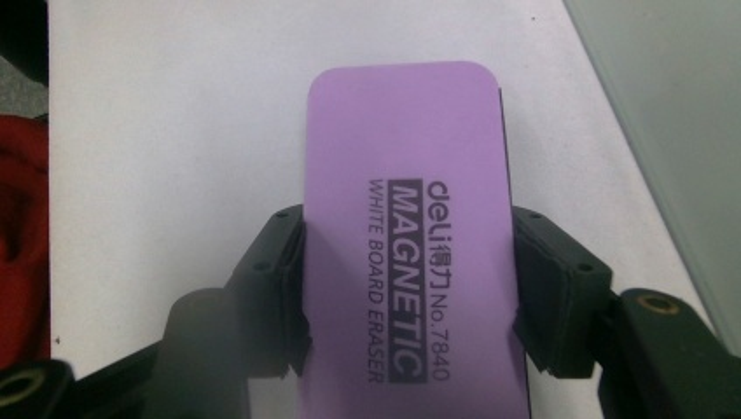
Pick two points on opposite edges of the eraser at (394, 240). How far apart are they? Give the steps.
Real size ≈ 4.2 cm
Edge pixels: (306, 240), (511, 240)
Apparent size = 511 − 306 = 205 px
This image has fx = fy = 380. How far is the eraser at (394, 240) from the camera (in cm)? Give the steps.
Distance from the camera = focal length × real size / apparent size = 380 × 4.2 / 205 = 7.8 cm
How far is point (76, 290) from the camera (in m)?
0.121
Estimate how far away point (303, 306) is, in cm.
7.6
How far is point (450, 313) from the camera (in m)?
0.073
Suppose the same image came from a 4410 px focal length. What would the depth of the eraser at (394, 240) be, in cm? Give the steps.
Distance from the camera = focal length × real size / apparent size = 4410 × 4.2 / 205 = 90.4 cm
